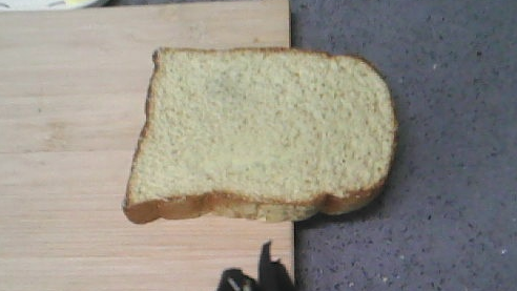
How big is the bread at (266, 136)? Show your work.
True size ≈ 13.9 cm
Opposite edges: (140, 136), (395, 136)
Size in the image = 395 − 140 = 255 px
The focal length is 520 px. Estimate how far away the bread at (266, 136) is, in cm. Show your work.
Depth = focal length × true size ÷ size in the image = 520 × 13.9 ÷ 255 = 28.3 cm
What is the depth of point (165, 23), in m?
0.362
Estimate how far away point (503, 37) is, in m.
0.348
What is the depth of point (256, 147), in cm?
27.5
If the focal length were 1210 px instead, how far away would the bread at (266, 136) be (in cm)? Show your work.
Depth = focal length × true size ÷ size in the image = 1210 × 13.9 ÷ 255 = 66.0 cm
